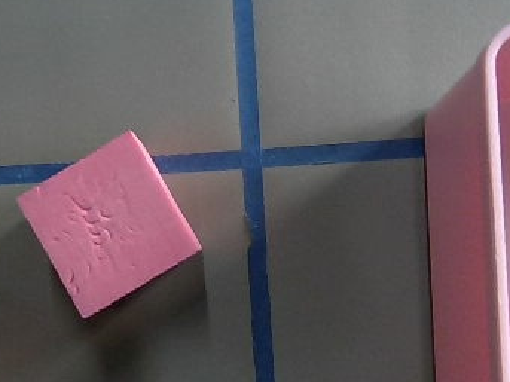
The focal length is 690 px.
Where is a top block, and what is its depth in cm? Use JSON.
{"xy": [110, 226], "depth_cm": 30.1}
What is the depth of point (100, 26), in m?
0.361
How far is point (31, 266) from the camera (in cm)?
36.2
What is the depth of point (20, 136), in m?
0.363
